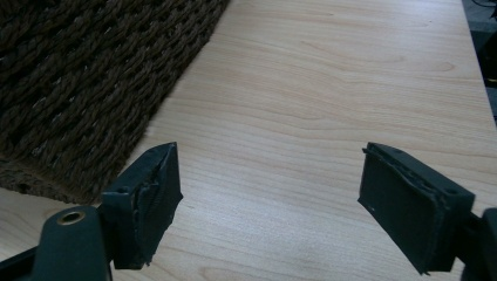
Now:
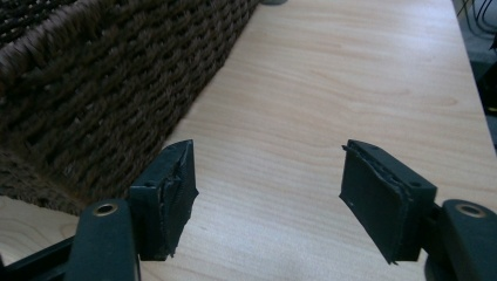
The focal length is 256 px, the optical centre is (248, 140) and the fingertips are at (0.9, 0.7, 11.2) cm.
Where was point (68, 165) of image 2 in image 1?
[38, 146]
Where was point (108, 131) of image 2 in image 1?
[81, 110]
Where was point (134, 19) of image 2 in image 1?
out of view
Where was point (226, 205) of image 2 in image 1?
[214, 182]
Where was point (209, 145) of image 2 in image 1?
[195, 123]
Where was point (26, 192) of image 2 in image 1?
[3, 178]
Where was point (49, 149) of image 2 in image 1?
[12, 128]
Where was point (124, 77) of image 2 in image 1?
[94, 51]
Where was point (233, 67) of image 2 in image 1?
[219, 42]
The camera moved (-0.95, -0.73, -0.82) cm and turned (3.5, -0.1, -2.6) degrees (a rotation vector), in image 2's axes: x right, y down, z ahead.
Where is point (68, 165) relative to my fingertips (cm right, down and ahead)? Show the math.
Match in image 1: (38, 146)
Lens distortion: small
Without the rotation = (38, 146) rotated by (-3.5, 0.1, 2.6) degrees = (38, 152)
Disparity in x = 38 − 68 = -30 px
Pixels from centre = 38 − 248 = -210 px
Depth = (focal length × move right − pixels from centre × move ahead) ÷ disparity = (256 × (-0.95) − (-210) × (-0.82)) ÷ (-30) = (-243.2 − 172.2) ÷ (-30) = -415.4 ÷ (-30) = 13.8 cm
Right of the camera = (x − centre x) × depth ÷ focal length = (68 − 248) × 13.8 ÷ 256 = -9.7 cm
Down from the camera = (y − centre y) × depth ÷ focal length = (165 − 140) × 13.8 ÷ 256 = 1.3 cm
Offset = (right, down, depth) − fingertips = (-9.7, 1.3, 13.8) − (0.9, 0.7, 11.2) = (-10.6, 0.6, 2.6) cm
If I closed now, would that point be between the fingertips? no
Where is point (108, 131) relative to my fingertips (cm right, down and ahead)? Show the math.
Match in image 1: (81, 110)
Lens distortion: small
Without the rotation = (81, 110) rotated by (-3.5, 0.1, 2.6) degrees = (84, 118)
Disparity in x = 84 − 108 = -24 px
Pixels from centre = 84 − 248 = -164 px
Depth = (focal length × move right − pixels from centre × move ahead) ÷ disparity = (256 × (-0.95) − (-164) × (-0.82)) ÷ (-24) = (-243.2 − 134.48) ÷ (-24) = -377.68 ÷ (-24) = 15.7 cm
Right of the camera = (x − centre x) × depth ÷ focal length = (108 − 248) × 15.7 ÷ 256 = -8.6 cm
Down from the camera = (y − centre y) × depth ÷ focal length = (131 − 140) × 15.7 ÷ 256 = -0.6 cm
Offset = (right, down, depth) − fingertips = (-8.6, -0.6, 15.7) − (0.9, 0.7, 11.2) = (-9.5, -1.3, 4.5) cm
If I closed now, would that point be between the fingertips? no
